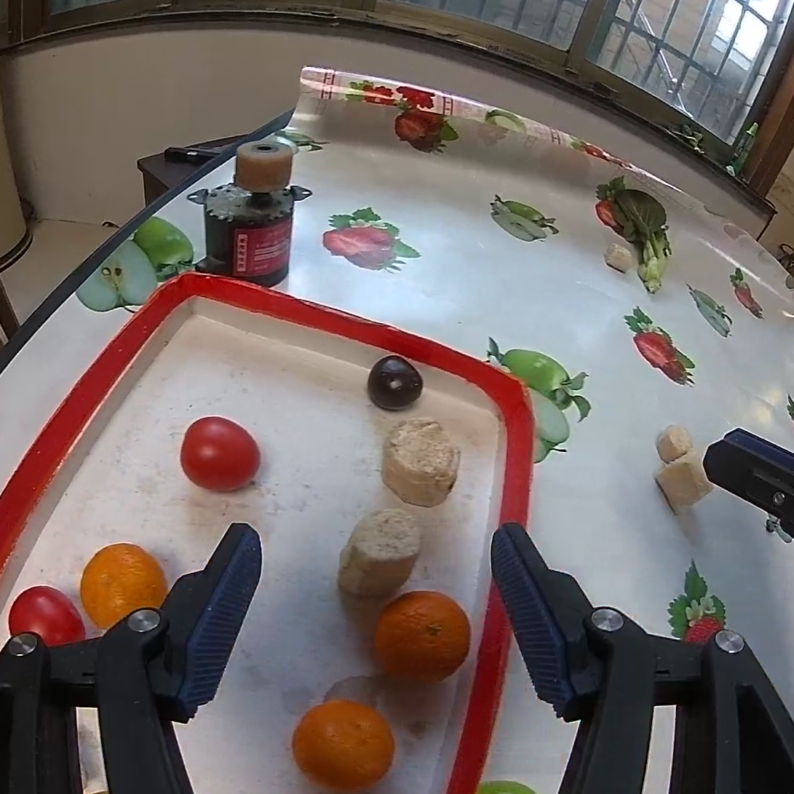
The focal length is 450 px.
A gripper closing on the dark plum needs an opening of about 2.8 cm.
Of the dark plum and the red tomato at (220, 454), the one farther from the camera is the dark plum.
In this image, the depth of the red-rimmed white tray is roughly 15.0 cm.
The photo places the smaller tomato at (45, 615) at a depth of 11.7 cm.
